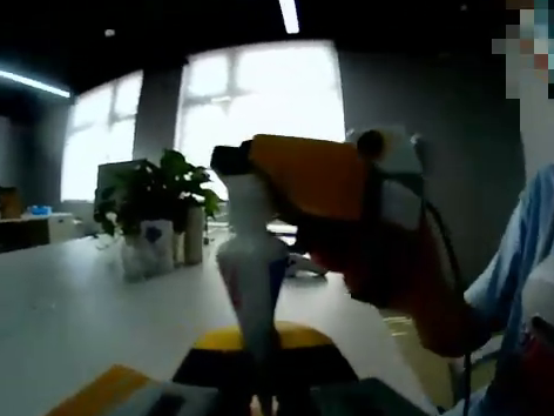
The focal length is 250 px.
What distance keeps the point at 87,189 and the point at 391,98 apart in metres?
3.971

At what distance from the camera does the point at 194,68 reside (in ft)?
8.137

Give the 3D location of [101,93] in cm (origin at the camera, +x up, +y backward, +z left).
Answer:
(173.9, -267.2, 257.5)

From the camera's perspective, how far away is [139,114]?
254.0cm

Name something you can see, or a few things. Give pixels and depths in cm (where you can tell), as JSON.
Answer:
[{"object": "white bench", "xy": [58, 323]}, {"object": "toothpaste", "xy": [248, 276], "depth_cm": 8.0}]

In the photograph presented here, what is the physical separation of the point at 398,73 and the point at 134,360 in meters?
2.879

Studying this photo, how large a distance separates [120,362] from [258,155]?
302 millimetres

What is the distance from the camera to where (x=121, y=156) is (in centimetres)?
261.1

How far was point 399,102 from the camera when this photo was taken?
2116mm

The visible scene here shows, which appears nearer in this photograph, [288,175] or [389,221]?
[288,175]

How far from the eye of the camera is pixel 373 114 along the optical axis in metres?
2.178

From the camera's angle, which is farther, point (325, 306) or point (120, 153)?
point (120, 153)

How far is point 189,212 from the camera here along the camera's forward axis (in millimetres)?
697

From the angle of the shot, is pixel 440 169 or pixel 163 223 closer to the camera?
pixel 163 223

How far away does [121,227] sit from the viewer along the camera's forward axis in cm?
64.2

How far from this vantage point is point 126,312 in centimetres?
33.8

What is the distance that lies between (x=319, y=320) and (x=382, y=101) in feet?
7.846

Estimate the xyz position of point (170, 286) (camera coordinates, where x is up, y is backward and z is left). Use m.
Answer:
(-0.175, -0.497, 0.238)
